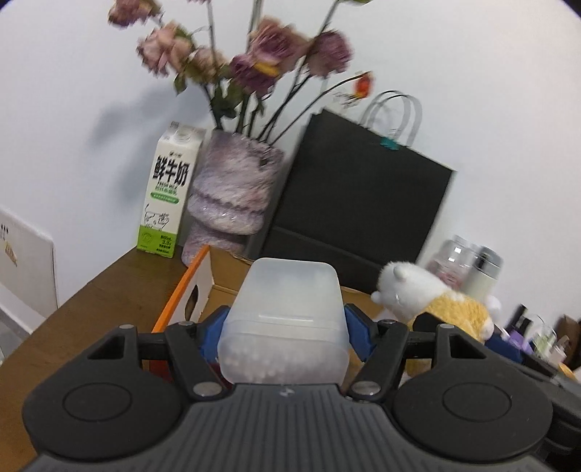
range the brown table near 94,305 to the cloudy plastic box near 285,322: 29.6 cm.
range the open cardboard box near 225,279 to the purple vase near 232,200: 12.7 cm.
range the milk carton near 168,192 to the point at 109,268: 16.1 cm.
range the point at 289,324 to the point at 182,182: 37.1 cm.
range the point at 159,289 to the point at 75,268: 44.9 cm.
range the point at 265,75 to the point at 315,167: 16.4 cm.
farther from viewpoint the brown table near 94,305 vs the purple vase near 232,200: The purple vase.
